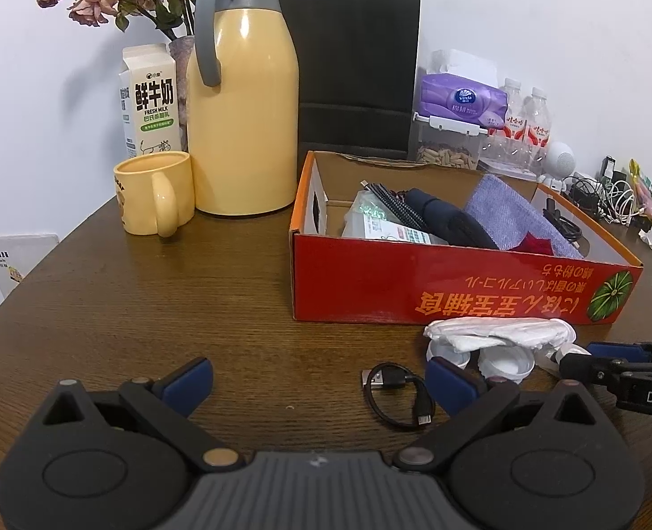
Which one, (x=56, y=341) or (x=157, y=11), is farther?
(x=157, y=11)

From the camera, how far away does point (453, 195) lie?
41.3 centimetres

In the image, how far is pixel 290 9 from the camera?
38.3 centimetres

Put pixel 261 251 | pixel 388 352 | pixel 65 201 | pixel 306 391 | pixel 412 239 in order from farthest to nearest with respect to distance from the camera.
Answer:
pixel 65 201 > pixel 261 251 > pixel 412 239 > pixel 388 352 > pixel 306 391

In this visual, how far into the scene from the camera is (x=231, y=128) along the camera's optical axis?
332mm

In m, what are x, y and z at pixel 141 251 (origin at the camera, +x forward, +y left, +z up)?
(0.312, 0.192, 0.016)

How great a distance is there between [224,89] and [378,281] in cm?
25.7

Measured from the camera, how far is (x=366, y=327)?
23.6 cm

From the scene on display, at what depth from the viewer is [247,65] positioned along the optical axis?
0.299 metres

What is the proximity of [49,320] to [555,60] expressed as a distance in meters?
0.900

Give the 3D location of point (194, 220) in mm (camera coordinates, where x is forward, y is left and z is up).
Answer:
(376, 156, 54)

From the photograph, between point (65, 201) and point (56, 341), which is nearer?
point (56, 341)

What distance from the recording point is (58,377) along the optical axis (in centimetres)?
16.6

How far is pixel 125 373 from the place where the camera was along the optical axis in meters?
0.182

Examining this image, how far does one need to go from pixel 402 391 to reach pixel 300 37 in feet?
1.545

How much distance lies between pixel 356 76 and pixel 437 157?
0.563ft

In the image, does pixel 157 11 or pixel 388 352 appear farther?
pixel 157 11

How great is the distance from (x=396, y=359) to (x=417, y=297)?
0.045 meters

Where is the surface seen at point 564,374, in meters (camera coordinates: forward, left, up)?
(0.178, -0.165, -0.073)

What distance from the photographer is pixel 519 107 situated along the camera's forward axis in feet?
1.705

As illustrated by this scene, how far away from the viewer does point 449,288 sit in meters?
0.217

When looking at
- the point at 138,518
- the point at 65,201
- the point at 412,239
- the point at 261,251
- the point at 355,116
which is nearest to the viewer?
the point at 138,518

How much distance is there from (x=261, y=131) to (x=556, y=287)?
326 mm
